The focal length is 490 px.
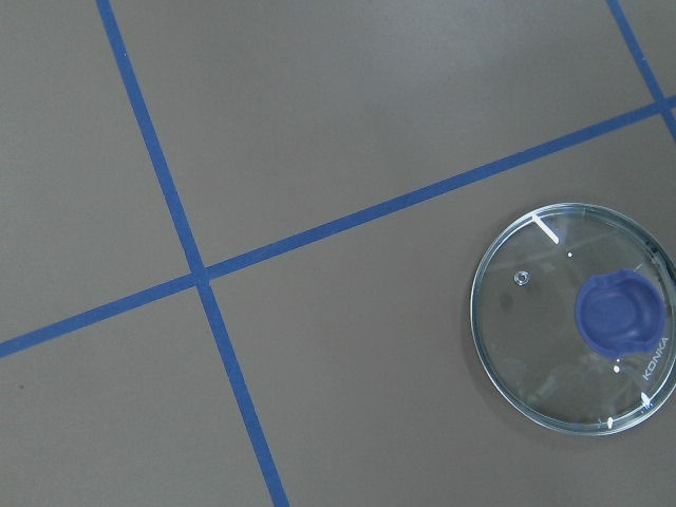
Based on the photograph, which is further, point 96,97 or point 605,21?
point 605,21

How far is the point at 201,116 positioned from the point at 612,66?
340 mm

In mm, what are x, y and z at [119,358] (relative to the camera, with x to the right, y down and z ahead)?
(-154, 73, 346)

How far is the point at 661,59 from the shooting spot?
0.414 metres

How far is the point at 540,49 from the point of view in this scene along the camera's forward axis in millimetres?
406

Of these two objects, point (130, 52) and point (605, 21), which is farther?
point (605, 21)

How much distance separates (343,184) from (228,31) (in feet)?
0.499

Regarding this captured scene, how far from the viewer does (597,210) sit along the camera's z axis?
0.386 metres

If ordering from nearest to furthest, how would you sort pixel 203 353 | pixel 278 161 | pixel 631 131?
1. pixel 203 353
2. pixel 278 161
3. pixel 631 131

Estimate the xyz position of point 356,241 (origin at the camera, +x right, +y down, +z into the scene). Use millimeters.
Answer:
(14, -11, 371)

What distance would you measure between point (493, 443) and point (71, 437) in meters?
0.298

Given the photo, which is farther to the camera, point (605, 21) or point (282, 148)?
point (605, 21)

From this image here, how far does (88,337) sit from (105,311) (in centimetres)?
2.1

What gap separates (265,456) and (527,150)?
1.008 feet

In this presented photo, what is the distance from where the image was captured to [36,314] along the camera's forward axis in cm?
34.5

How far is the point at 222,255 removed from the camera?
0.362 metres

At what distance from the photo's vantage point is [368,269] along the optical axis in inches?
14.53

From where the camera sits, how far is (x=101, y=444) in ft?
1.105

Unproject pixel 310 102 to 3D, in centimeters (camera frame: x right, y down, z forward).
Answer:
(-2.2, -11.9, 38.3)

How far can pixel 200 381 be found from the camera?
348 millimetres

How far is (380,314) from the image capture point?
0.365 metres

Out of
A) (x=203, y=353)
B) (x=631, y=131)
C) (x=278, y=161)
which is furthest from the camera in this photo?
(x=631, y=131)

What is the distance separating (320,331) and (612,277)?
203mm
